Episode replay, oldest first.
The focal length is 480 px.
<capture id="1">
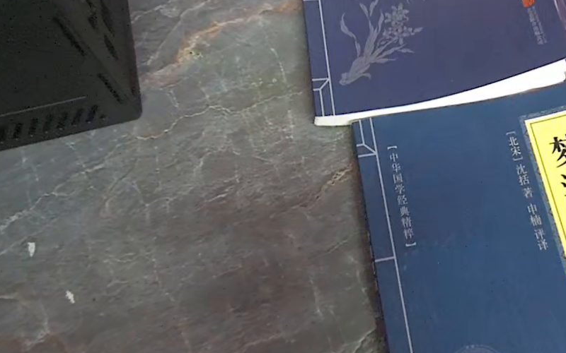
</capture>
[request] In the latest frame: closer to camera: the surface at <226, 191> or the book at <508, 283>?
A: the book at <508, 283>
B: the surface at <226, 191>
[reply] A
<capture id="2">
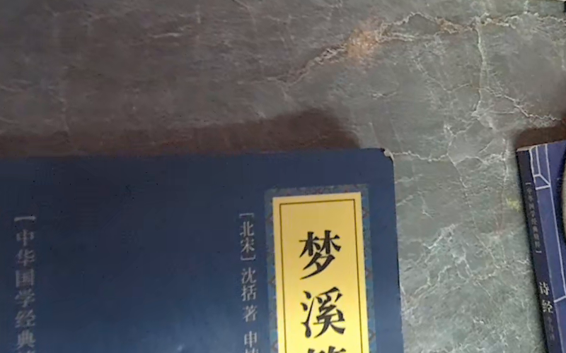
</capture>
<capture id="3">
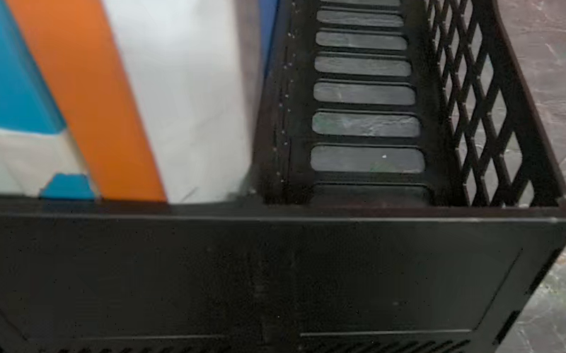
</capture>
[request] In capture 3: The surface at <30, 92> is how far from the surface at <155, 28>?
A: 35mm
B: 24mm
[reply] A
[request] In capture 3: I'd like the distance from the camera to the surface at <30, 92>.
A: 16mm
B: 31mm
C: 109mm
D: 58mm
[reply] C
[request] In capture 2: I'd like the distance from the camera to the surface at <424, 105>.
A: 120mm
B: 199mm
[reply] B
